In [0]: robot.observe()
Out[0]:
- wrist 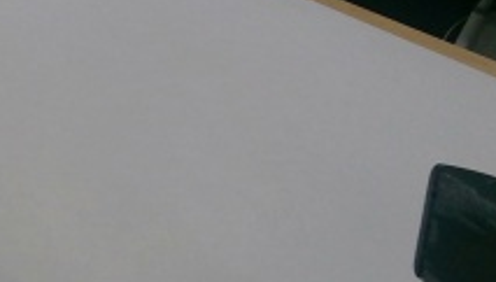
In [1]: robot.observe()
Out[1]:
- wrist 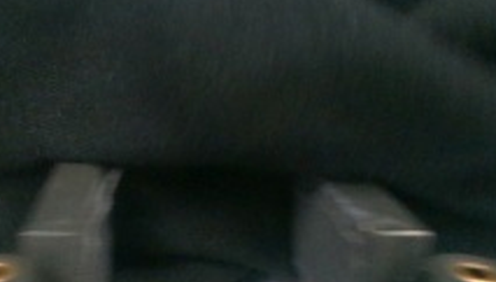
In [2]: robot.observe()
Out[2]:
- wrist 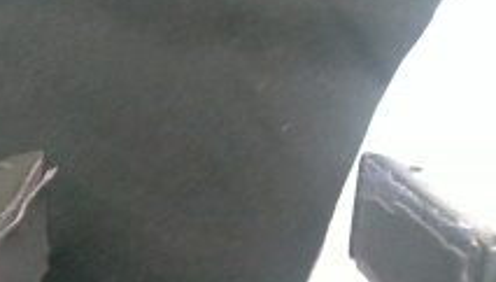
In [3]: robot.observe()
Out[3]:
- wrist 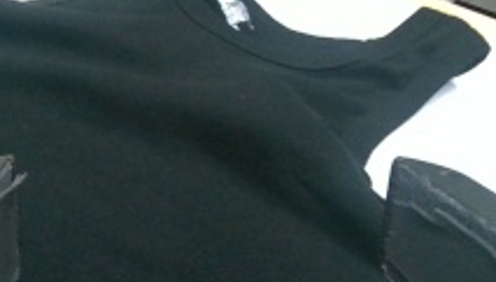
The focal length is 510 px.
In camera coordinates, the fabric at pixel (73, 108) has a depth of 231 mm.
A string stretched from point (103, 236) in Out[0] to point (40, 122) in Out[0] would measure 78 mm.
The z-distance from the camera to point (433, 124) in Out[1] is 100 mm.
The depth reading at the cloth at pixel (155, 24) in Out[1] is 85 mm.
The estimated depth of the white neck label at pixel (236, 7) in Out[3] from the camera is 327 mm.
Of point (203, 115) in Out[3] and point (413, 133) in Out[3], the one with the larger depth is point (413, 133) in Out[3].
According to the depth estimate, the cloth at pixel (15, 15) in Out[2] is 130 mm from the camera.
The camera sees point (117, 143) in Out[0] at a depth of 234 mm.
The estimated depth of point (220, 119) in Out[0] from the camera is 273 mm.
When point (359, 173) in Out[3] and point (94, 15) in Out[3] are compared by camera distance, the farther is point (94, 15) in Out[3].
